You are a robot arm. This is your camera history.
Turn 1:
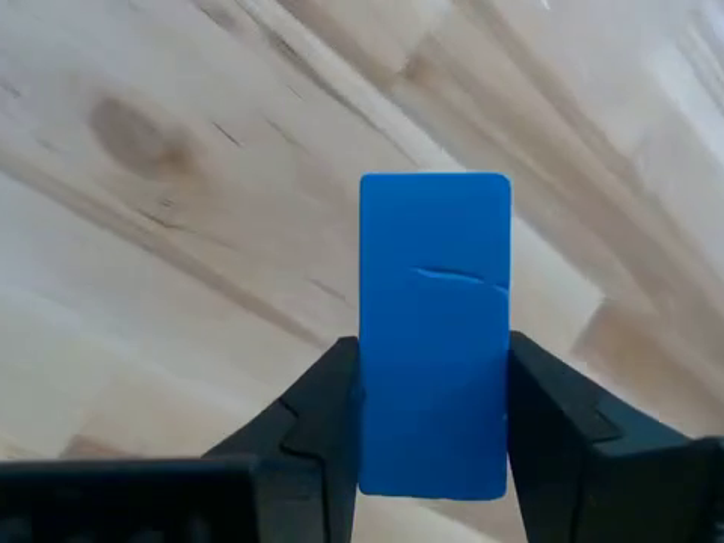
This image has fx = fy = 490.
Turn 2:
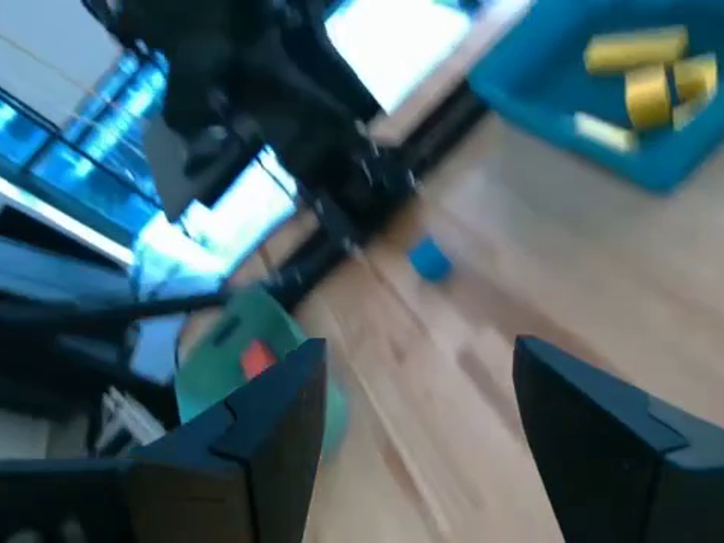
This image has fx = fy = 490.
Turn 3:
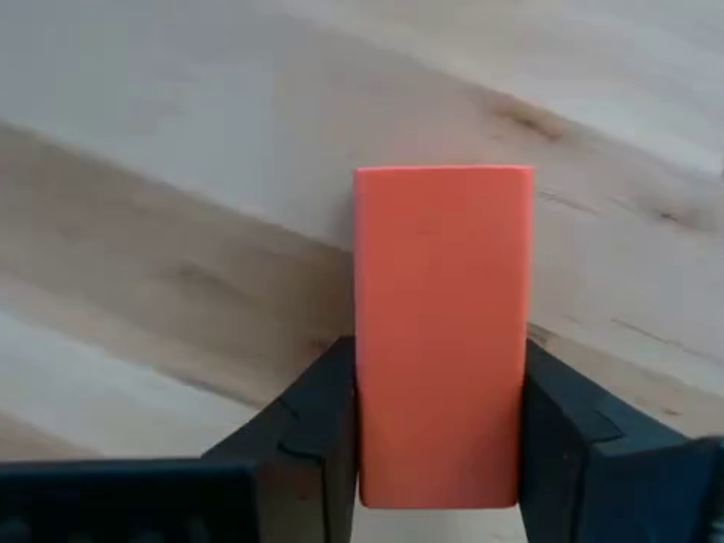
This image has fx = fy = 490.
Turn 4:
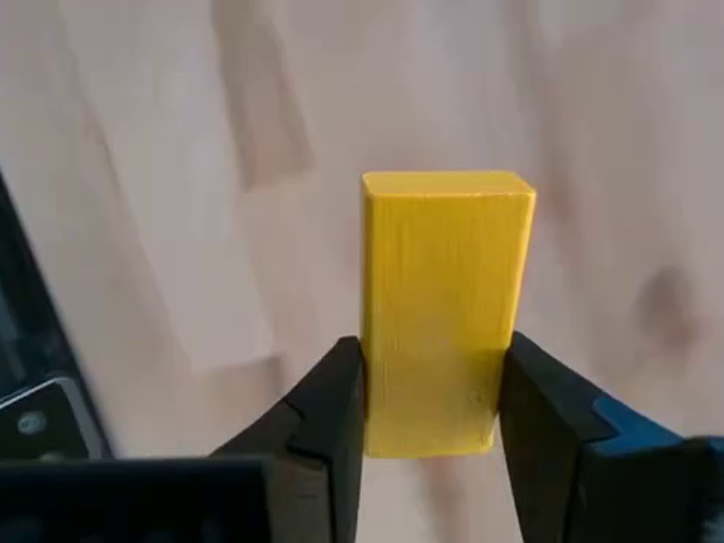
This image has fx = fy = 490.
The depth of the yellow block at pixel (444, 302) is 8.7 cm.
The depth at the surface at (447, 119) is 18.5 cm.
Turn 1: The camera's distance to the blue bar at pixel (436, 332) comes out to 9.1 cm.
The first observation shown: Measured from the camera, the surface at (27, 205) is 15.9 cm away.
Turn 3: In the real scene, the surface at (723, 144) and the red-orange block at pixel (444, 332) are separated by 7.4 cm, point to point.
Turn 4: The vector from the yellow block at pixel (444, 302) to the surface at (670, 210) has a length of 14.1 cm.
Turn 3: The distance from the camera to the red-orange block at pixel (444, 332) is 7.8 cm.
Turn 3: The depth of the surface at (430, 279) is 7.7 cm.
